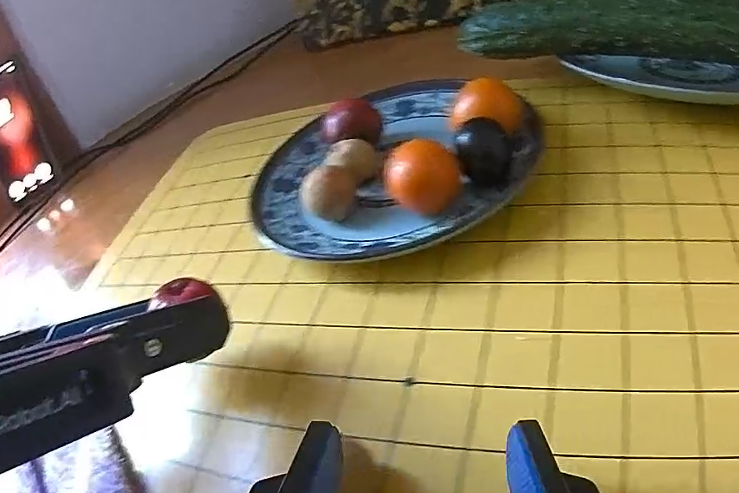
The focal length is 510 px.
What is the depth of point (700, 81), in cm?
24.1
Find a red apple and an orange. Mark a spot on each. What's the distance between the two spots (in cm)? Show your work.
Red apple: pixel (353, 117), depth ≈ 24.6 cm
Orange: pixel (423, 177), depth ≈ 19.9 cm
Gap across the image ≈ 5.7 cm
Depth gap = 24.6 − 19.9 = 4.7 cm
Distance = √(gap across the image² + depth gap²) = √(5.7² + 4.7²) = 7.4 cm
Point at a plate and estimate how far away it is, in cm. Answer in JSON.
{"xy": [691, 75], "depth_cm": 24.8}
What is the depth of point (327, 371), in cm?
18.1
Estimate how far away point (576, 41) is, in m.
0.23
